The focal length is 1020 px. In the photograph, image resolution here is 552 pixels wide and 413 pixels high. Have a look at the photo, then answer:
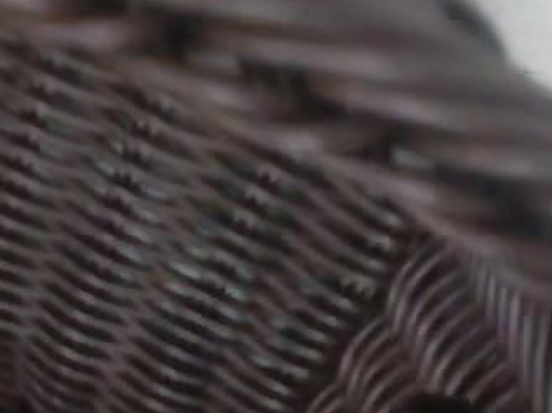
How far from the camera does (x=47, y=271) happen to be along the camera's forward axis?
0.224 metres

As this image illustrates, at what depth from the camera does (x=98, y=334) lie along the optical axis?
0.738 feet

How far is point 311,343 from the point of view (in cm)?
21.0

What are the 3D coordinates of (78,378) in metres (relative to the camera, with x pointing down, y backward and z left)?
(0.039, -0.228, 0.045)

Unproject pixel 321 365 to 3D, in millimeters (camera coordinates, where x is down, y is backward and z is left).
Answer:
(32, -210, -9)

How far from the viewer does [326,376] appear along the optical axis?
210 mm

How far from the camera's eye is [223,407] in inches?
8.83

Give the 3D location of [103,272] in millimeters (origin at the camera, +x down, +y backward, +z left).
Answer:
(15, -221, 38)

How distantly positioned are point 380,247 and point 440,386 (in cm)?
3.8

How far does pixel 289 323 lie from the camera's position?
211 millimetres

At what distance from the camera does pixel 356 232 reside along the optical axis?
199 mm

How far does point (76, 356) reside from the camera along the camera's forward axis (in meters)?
0.226

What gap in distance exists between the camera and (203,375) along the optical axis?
224 millimetres
